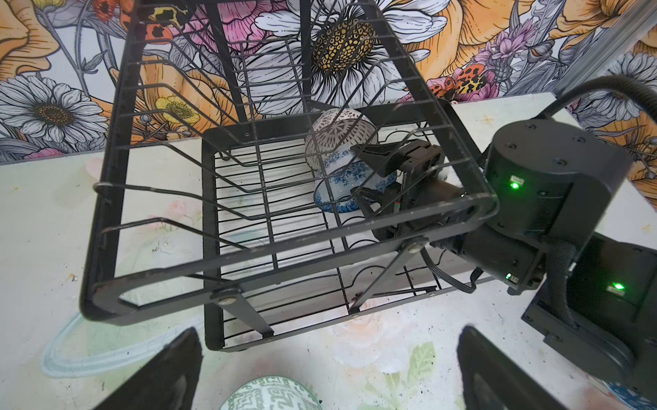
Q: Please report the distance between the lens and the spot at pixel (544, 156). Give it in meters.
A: The spot at pixel (544, 156) sits about 0.148 meters away.
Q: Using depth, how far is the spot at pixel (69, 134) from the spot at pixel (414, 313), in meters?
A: Best guess: 0.596 meters.
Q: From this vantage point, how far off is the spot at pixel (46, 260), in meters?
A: That's 0.354 meters.
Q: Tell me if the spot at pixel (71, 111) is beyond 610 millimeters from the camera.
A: no
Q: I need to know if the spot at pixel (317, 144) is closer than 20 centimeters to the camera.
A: no
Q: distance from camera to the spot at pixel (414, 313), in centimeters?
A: Looks like 35.7 centimeters.
